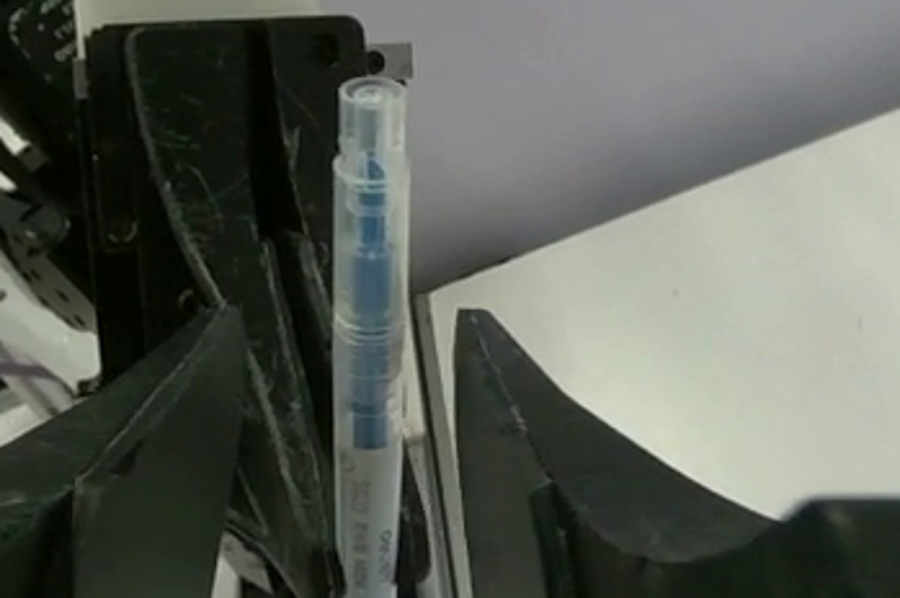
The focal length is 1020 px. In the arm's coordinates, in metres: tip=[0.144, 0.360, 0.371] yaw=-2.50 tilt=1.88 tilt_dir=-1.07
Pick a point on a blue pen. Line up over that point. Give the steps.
Blue pen: at (370, 171)
Spot straight below the gripper: (345, 337)
Error right in the image ~ 0.015 m
Error up in the image ~ 0.000 m
Image right, in the arm's axes = (cos(yaw), sin(yaw)) = (cos(-2.50), sin(-2.50)) = (-0.801, -0.598)
Image up, in the arm's axes = (-sin(yaw), cos(yaw)) = (0.598, -0.801)
Move = error right * image right + error up * image up = 0.015 * (-0.801, -0.598) + 0.000 * (0.598, -0.801) = (-0.012, -0.009) m
Target = tip + move = (0.144, 0.360) + (-0.012, -0.009) = (0.132, 0.351) m
Distance to move = sqrt((-0.012)**2 + (-0.009)**2) = 0.015 m
Lined up before the move (within 0.02 m)? 0.015 < 0.02, so yes
